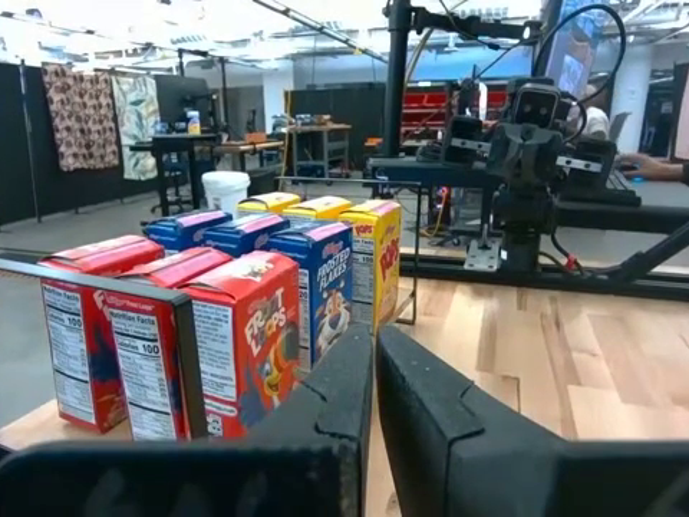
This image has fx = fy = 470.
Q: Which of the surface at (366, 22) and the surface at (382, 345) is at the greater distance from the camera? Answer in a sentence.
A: Between the surface at (366, 22) and the surface at (382, 345), the more distant from the lens is the surface at (366, 22).
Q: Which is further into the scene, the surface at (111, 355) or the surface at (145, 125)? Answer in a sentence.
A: Of the surface at (111, 355) and the surface at (145, 125), the one with the larger depth is the surface at (145, 125).
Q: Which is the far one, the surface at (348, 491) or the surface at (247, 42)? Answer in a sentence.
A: Between the surface at (348, 491) and the surface at (247, 42), the greater distance from the camera belongs to the surface at (247, 42).
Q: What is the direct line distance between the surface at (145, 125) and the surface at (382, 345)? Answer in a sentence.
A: The segment joining the surface at (145, 125) and the surface at (382, 345) has a length of 6.22 m.
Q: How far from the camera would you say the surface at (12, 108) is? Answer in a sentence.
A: From where the picture was taken, the surface at (12, 108) is about 4.59 m away.
